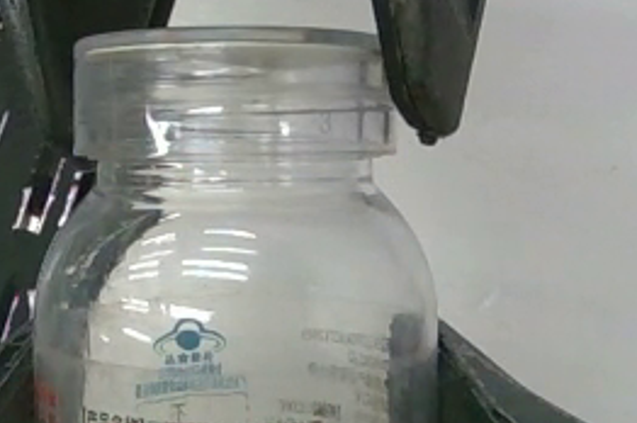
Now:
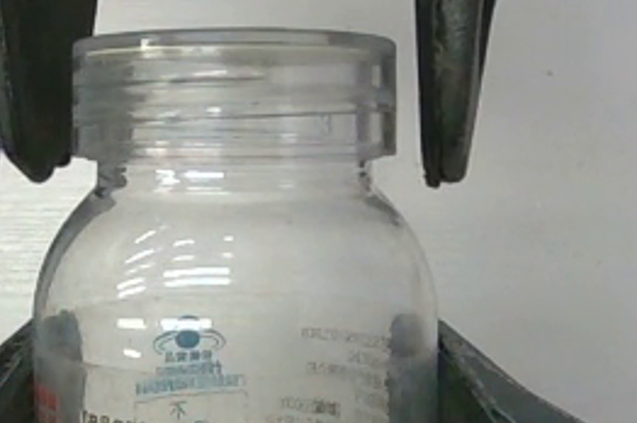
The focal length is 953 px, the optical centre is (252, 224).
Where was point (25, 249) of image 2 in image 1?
hidden
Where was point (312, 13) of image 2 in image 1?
hidden
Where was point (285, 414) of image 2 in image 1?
moved
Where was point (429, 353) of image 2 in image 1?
on the gripper
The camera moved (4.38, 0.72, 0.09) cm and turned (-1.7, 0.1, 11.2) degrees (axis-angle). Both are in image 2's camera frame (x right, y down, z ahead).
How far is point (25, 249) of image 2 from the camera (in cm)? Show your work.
Same point in image 1: hidden, so can't triangulate
Depth by eye ≈ 36.7 cm
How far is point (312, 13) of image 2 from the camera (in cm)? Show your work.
Same point in image 1: hidden, so can't triangulate
Depth by eye ≈ 38.4 cm
